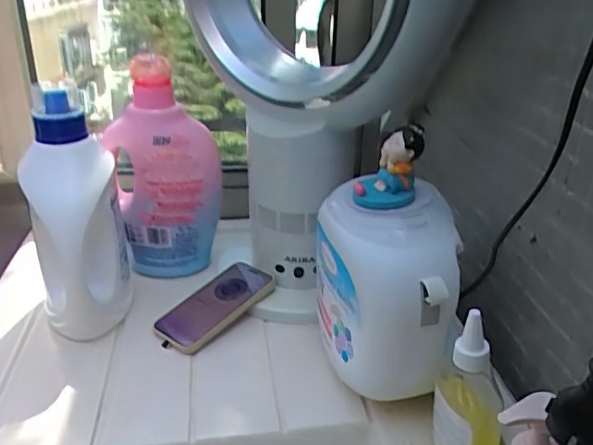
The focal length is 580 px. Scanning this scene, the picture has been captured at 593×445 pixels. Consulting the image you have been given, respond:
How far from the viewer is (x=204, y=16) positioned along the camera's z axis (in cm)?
57.9

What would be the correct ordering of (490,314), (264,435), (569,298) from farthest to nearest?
1. (490,314)
2. (264,435)
3. (569,298)

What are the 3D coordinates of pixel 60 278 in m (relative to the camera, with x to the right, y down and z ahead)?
(-0.262, 0.062, 0.644)

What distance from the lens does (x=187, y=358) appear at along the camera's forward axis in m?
0.67

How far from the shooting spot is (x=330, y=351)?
63.9 centimetres

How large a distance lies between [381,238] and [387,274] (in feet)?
0.11

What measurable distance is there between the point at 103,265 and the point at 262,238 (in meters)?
0.20

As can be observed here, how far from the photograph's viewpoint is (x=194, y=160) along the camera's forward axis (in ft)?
2.31

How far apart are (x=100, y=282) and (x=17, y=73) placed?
29.6cm

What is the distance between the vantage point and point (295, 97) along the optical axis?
648 millimetres

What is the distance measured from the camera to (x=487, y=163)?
2.043 ft

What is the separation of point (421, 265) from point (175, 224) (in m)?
0.36

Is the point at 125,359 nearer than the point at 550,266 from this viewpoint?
No

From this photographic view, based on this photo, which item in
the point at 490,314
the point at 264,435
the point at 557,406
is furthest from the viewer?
the point at 490,314

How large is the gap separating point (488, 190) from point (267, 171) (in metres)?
0.27

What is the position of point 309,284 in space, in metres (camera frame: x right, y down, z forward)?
(0.017, 0.082, 0.762)

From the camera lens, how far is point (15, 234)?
0.87 meters

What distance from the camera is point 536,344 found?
55.6 centimetres

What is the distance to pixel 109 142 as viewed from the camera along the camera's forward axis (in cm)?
71.6

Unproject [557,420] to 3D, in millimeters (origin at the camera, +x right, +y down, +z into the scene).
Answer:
(144, 110, 314)

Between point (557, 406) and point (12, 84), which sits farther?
point (12, 84)

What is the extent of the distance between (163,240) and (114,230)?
0.11 metres

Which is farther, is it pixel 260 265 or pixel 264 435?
pixel 260 265
